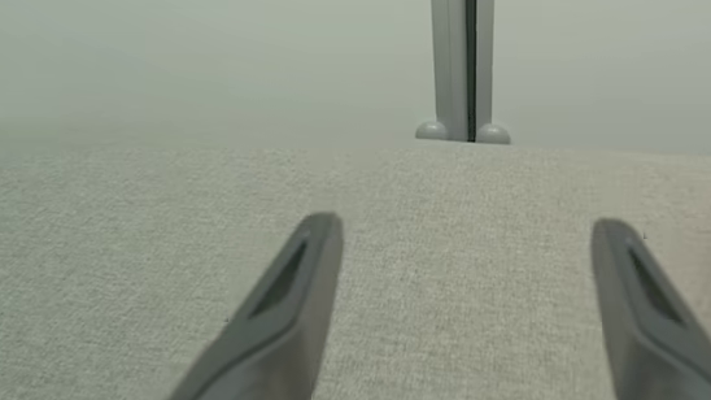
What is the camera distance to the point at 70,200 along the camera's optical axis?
0.386m

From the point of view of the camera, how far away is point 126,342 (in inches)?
10.71

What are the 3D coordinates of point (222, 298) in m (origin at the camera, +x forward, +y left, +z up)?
(0.289, 0.056, -0.042)

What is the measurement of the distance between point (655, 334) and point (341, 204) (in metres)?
0.281

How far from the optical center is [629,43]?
0.609 meters

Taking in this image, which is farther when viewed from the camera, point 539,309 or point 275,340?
point 539,309

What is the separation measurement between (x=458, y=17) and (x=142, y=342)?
0.502 m

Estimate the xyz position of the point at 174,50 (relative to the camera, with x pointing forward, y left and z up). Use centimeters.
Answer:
(78.5, 20.6, 17.5)

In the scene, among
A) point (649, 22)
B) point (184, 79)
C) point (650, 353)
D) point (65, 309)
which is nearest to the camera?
point (650, 353)

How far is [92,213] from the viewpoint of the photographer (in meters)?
0.368

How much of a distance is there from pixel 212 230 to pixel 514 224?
0.154 metres

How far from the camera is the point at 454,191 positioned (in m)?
0.355

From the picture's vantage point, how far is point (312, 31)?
2.357 ft

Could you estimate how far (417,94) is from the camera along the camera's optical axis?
28.22 inches

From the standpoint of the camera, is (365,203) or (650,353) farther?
(365,203)

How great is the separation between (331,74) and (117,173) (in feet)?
1.193

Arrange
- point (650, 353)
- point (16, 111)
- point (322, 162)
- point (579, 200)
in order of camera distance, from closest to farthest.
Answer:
point (650, 353) < point (579, 200) < point (322, 162) < point (16, 111)

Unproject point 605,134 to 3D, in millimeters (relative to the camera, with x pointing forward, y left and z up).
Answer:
(665, -273, 74)

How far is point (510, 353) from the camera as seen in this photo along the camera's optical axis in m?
0.238

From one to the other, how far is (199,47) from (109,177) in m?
0.396

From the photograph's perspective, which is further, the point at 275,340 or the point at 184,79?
the point at 184,79

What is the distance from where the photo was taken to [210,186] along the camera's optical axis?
1.267ft

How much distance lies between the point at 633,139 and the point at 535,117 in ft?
0.365
